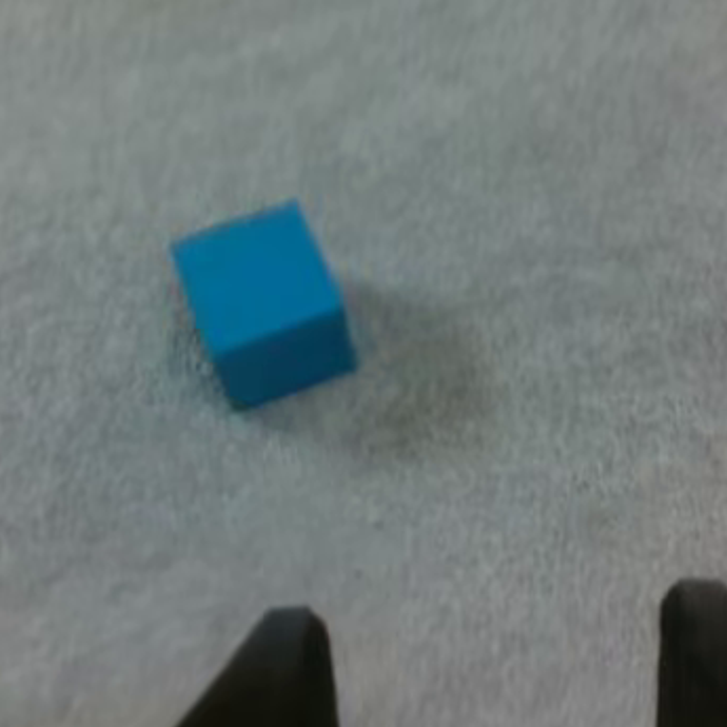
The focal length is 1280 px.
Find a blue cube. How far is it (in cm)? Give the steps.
Position in the image: (264, 304)
Edge pixels: (235, 220), (297, 390)
Span in the image = √((297 − 235)² + (390 − 220)²) = 181 px
Real span ≈ 5.0 cm
Depth = focal length × real span / span in the image = 1280 × 5.0 / 181 = 35.4 cm
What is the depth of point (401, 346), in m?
0.37
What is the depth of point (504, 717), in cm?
31.9
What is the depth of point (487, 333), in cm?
36.8
